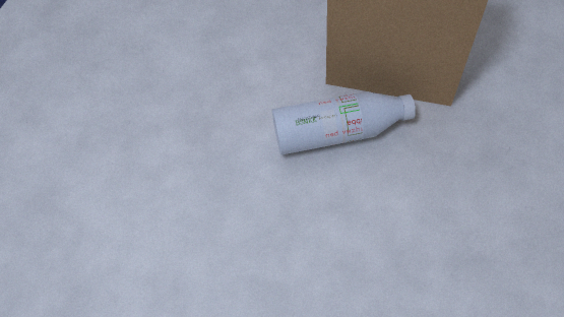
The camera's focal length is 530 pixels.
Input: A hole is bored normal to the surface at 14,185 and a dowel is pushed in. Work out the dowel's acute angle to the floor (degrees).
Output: 90°
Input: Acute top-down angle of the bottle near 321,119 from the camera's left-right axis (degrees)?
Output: 11°
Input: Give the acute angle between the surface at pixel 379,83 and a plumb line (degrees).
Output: 0°
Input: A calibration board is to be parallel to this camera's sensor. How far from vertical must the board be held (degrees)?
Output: 58°
